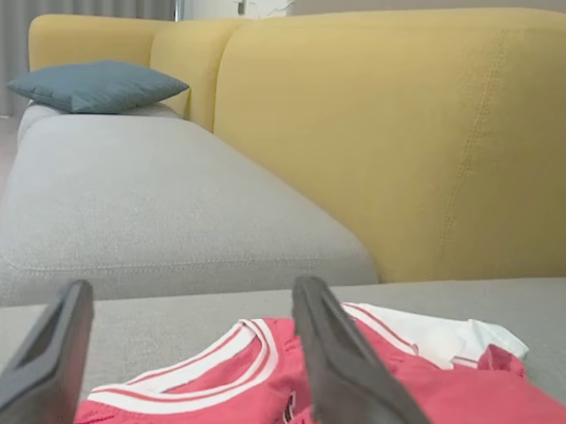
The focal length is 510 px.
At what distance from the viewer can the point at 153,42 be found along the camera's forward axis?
8.740ft

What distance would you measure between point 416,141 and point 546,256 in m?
0.251

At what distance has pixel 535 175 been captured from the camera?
0.738 m

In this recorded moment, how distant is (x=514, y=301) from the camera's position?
1.877 ft

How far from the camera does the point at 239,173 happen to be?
1.038 metres

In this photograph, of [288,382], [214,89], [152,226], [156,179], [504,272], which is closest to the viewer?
[288,382]

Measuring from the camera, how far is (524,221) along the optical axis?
759 millimetres

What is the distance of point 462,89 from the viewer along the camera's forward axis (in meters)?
0.716

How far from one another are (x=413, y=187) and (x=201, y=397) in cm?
54.0

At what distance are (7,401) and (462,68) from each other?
74.1 cm

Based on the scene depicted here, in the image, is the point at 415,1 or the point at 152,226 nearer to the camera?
the point at 152,226

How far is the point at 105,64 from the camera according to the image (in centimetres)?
185.0

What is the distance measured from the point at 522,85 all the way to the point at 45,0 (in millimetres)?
3389

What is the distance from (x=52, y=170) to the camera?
884mm

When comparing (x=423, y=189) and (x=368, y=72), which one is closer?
(x=423, y=189)

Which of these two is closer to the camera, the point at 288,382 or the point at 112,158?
the point at 288,382

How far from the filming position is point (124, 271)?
61.7 cm

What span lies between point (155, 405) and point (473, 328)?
25.6 cm

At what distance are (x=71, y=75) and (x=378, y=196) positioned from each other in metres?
1.302

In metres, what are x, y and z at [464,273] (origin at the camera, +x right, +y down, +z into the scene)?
(0.251, 0.089, 0.764)

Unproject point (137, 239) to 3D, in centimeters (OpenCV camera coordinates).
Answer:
(-19.3, 3.6, 65.9)

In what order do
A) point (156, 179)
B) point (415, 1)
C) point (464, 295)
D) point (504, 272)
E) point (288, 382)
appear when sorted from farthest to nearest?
point (415, 1), point (156, 179), point (504, 272), point (464, 295), point (288, 382)

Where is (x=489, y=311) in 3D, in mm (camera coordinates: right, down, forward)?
(199, 99, 532)
